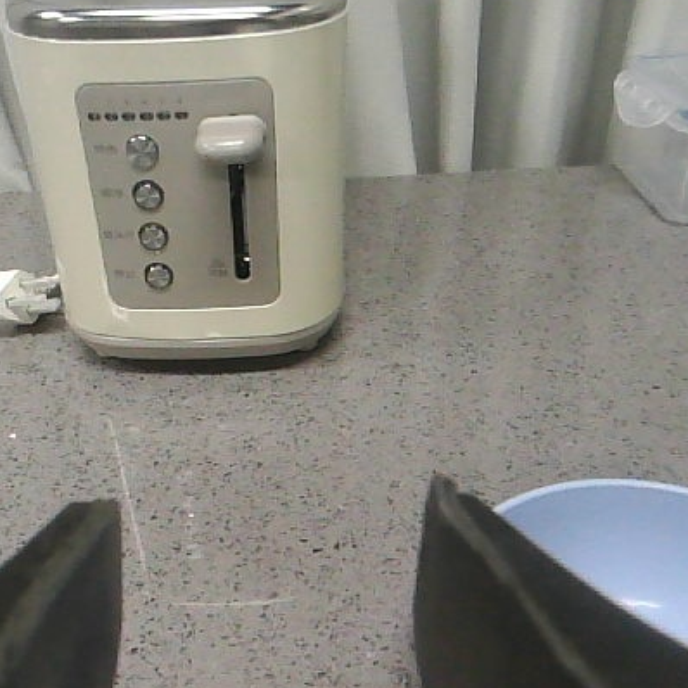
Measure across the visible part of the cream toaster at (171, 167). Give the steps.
True size ≈ 14.2 cm
Edge pixels: (31, 166), (342, 170)
Size in pixels = √((342 - 31)² + (170 - 166)²) = 311 px
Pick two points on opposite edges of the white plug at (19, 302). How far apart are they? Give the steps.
True size ≈ 3.2 cm
Edge pixels: (11, 270), (25, 325)
Size in pixels = √((25 - 11)² + (325 - 270)²) = 57 px
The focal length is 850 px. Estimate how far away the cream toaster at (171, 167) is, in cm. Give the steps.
Depth = focal length · true size / size in pixels = 850 · 14.2 / 311 = 38.8 cm
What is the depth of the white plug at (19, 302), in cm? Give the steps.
Depth = focal length · true size / size in pixels = 850 · 3.2 / 57 = 47.7 cm
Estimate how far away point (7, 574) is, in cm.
9.1
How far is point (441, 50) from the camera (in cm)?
60.9
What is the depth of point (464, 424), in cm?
40.0
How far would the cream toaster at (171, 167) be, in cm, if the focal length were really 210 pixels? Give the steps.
Depth = focal length · true size / size in pixels = 210 · 14.2 / 311 = 9.6 cm
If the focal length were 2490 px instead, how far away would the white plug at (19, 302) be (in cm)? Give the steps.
Depth = focal length · true size / size in pixels = 2490 · 3.2 / 57 = 139.8 cm
